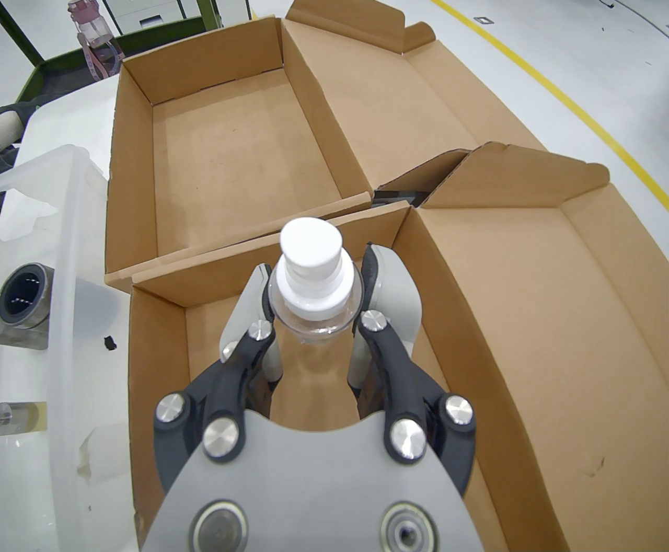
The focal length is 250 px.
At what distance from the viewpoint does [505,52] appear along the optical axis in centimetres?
142.9

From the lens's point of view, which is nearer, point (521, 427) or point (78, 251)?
point (521, 427)

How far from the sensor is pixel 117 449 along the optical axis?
0.144m

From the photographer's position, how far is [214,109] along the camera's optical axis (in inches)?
13.28

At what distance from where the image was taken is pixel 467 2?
1.741m

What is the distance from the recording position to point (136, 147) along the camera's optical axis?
27.6 centimetres

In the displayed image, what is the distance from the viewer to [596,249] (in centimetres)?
23.4

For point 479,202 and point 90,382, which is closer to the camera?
point 90,382

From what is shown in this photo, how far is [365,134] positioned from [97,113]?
1.435 feet

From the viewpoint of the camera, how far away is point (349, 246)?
21.1 cm

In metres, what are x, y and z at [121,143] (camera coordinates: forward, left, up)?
(0.250, 0.214, 0.129)

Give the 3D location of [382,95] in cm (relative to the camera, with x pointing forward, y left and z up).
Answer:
(27.2, -6.2, 19.2)

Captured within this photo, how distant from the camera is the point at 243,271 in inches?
7.94

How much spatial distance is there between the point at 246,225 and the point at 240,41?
0.269m

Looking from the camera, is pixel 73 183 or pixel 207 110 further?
pixel 207 110

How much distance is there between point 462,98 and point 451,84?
32mm

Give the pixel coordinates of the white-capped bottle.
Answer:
[311, 246]

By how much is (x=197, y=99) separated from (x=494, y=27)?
2.316 metres
